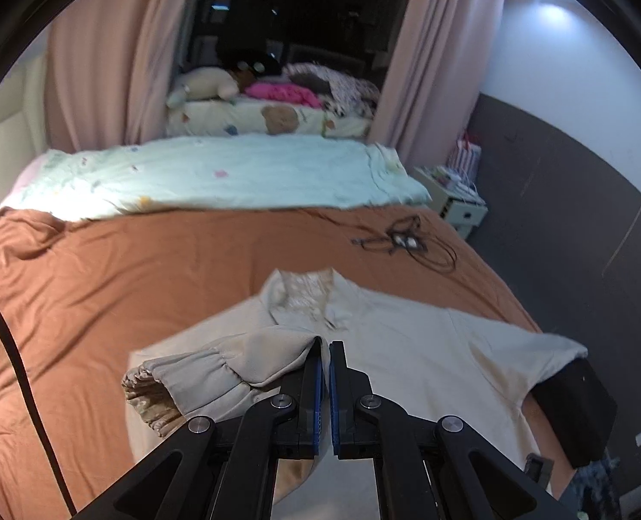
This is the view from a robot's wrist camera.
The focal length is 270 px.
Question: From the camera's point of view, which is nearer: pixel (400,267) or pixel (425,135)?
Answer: Pixel (400,267).

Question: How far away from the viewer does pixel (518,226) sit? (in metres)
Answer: 1.30m.

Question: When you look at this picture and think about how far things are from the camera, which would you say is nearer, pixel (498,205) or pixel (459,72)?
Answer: Pixel (459,72).

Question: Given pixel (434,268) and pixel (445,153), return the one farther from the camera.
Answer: Pixel (445,153).

